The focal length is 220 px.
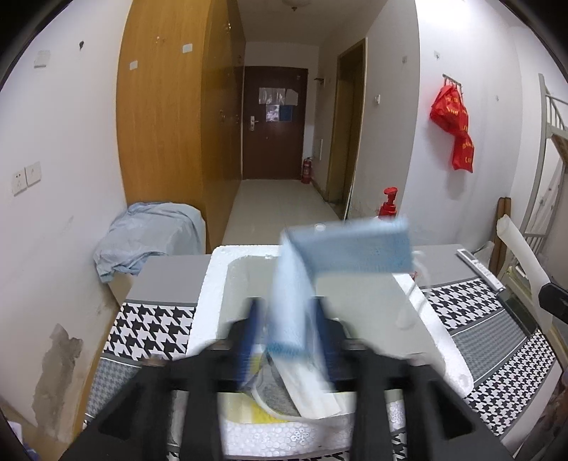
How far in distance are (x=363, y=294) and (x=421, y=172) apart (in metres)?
1.367

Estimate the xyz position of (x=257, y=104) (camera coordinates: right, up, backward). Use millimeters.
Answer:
(-453, 2331, -3011)

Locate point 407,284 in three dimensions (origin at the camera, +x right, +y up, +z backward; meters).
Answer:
(0.105, -0.033, -0.166)

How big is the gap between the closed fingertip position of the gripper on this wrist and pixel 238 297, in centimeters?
7.3

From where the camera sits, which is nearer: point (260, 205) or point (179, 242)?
point (179, 242)

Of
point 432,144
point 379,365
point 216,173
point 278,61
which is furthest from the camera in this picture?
point 278,61

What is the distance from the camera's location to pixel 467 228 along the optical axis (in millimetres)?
1464

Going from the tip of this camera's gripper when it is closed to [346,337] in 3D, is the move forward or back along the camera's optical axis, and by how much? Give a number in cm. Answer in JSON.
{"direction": "back", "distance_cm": 4.9}

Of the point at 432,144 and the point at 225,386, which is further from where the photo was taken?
the point at 432,144

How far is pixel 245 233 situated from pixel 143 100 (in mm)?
1500

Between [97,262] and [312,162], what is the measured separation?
3.359 metres

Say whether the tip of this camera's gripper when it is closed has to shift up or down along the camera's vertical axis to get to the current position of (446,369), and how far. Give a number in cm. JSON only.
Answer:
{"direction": "down", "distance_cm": 4.4}

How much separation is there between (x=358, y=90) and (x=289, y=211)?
1.604 m

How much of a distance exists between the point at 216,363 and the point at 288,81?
3895mm

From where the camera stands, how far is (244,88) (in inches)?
111.09

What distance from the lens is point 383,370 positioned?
6.1 centimetres

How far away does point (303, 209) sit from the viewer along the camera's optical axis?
8.652 ft

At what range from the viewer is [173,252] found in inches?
38.01

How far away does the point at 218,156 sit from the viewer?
1615 mm

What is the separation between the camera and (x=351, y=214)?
6.975 feet

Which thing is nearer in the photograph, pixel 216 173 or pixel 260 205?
pixel 216 173

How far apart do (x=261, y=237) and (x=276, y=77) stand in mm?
2784

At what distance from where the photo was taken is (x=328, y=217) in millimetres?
2488

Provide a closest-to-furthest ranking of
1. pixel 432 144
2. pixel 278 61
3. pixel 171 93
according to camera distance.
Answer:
pixel 171 93 → pixel 432 144 → pixel 278 61

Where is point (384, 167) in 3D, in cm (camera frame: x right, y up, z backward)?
(74.5, 59.8, -145.4)

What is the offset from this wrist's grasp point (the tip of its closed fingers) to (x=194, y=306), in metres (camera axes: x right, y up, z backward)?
(-0.156, -0.066, -0.210)

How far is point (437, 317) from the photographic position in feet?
0.434
